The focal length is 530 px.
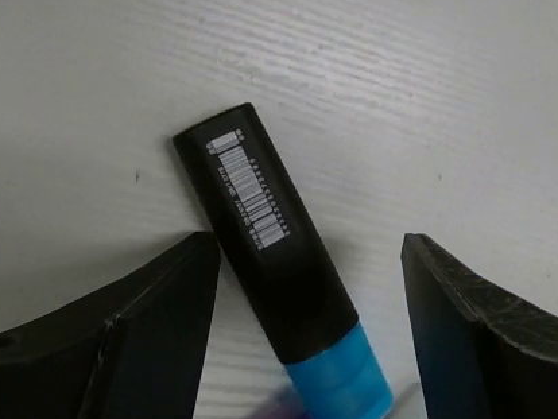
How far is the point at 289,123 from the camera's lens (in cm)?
15.6

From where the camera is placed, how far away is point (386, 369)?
0.588 feet

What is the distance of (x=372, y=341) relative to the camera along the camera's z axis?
0.578 ft

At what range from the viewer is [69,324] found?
0.289 feet

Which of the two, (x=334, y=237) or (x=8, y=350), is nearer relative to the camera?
(x=8, y=350)

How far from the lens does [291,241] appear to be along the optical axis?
0.477ft

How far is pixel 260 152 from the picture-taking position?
0.14 m

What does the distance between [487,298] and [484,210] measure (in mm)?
97

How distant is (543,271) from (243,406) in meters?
0.12

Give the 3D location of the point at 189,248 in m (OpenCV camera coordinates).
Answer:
(-0.022, 0.009, 0.133)

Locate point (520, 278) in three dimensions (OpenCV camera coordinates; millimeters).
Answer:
(90, 26, 190)

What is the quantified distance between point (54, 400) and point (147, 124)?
0.09 m

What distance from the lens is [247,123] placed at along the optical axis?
0.14 m

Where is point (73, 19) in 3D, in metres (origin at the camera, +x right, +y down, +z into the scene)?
(-0.052, -0.048, 0.136)

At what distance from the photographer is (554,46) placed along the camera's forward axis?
0.18 metres

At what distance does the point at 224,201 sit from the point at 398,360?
0.284 ft

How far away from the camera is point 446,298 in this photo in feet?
0.30

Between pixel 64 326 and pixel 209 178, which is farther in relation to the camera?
pixel 209 178

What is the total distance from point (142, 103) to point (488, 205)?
12.0cm

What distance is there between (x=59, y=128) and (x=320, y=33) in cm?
7.7

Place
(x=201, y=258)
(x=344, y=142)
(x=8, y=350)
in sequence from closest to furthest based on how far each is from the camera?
(x=8, y=350), (x=201, y=258), (x=344, y=142)

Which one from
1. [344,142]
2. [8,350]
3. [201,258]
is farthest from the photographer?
[344,142]
